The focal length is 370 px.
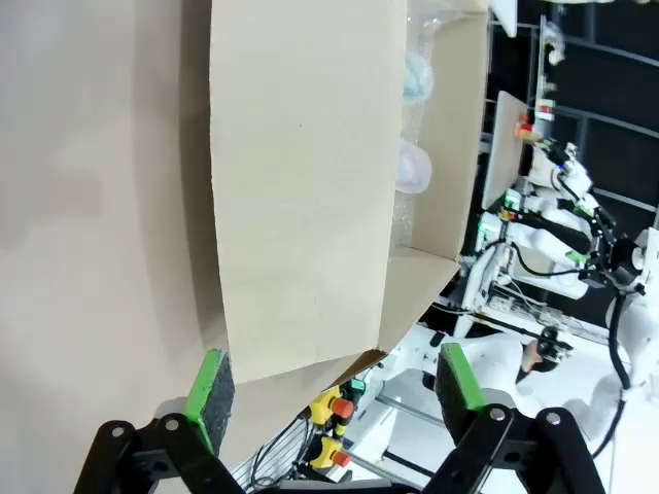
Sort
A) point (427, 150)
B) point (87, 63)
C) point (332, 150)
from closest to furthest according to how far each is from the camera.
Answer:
point (87, 63), point (332, 150), point (427, 150)

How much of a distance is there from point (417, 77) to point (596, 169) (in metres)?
4.47

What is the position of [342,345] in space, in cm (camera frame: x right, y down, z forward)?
(1.1, 7.7, 30.2)

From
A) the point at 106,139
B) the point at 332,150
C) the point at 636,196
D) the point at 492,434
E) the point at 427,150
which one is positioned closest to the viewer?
the point at 492,434

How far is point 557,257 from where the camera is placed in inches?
69.88

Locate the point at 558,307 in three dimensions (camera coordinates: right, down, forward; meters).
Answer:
(3.130, 0.744, 4.391)

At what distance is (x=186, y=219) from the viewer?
9.56 inches

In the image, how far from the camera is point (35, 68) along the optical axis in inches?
5.04

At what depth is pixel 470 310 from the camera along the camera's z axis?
2229mm

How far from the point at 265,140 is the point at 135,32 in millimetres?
104

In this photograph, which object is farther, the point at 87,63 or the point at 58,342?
the point at 58,342

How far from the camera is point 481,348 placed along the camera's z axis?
2.908ft

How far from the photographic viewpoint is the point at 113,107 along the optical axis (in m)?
0.17

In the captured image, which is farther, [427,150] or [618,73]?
[618,73]

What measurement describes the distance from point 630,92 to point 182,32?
4.71 metres

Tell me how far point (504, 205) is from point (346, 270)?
2.45 meters

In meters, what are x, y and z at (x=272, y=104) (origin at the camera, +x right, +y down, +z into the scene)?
(-0.033, -0.086, 0.204)

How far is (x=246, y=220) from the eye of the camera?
226mm

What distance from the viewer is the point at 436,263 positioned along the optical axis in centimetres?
49.5

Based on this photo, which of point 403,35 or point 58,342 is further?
point 403,35

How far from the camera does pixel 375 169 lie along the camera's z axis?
25.2 cm

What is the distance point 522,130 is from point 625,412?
6.579ft

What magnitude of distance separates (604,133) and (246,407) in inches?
184.02
